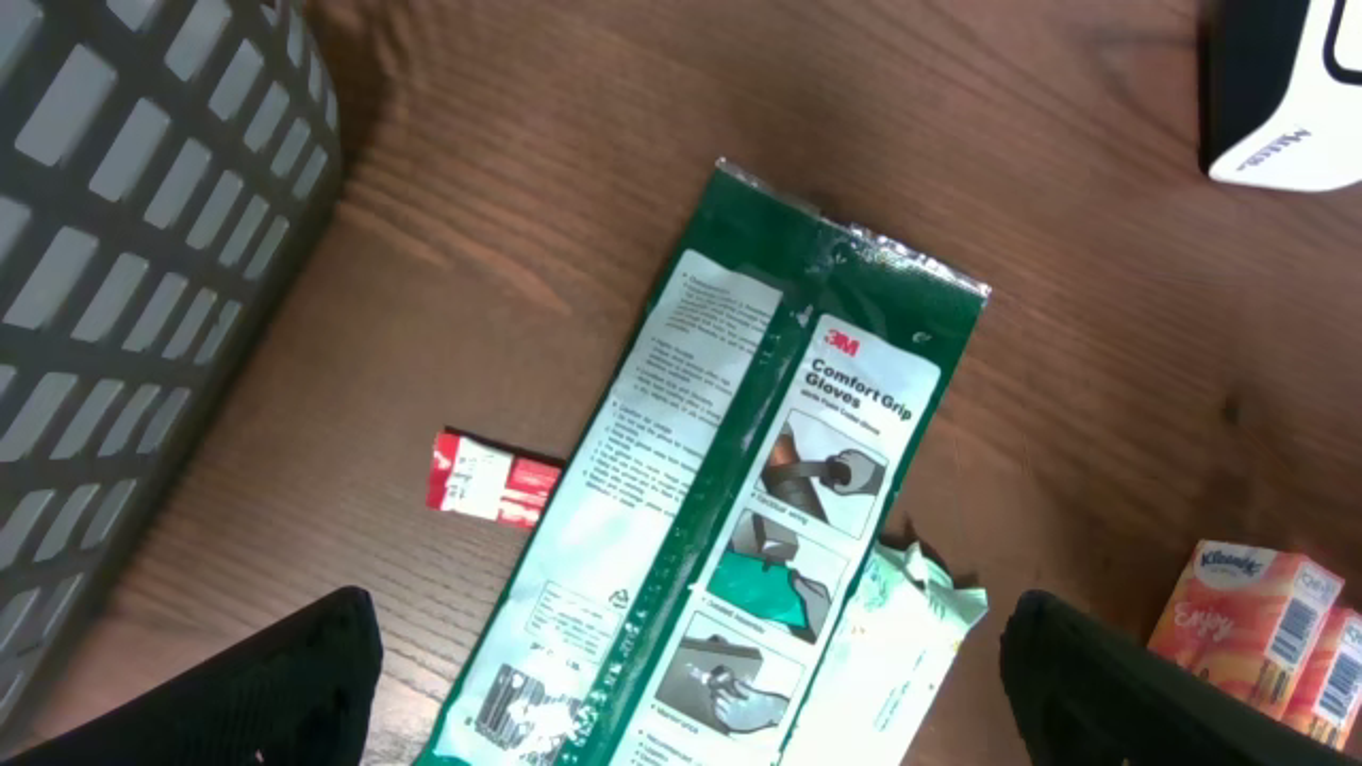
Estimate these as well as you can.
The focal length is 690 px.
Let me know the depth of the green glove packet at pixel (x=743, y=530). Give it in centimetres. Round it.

It's 29 cm away.

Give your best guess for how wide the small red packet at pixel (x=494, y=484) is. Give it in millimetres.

It's about 33 mm across.

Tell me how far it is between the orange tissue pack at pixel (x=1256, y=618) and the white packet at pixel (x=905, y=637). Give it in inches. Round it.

approx 6 in

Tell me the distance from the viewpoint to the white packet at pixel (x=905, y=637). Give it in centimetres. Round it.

Looks like 29 cm.

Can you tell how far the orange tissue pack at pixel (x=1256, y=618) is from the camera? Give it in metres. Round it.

Around 0.30 m.

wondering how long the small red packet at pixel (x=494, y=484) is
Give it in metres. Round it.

0.05 m or so.

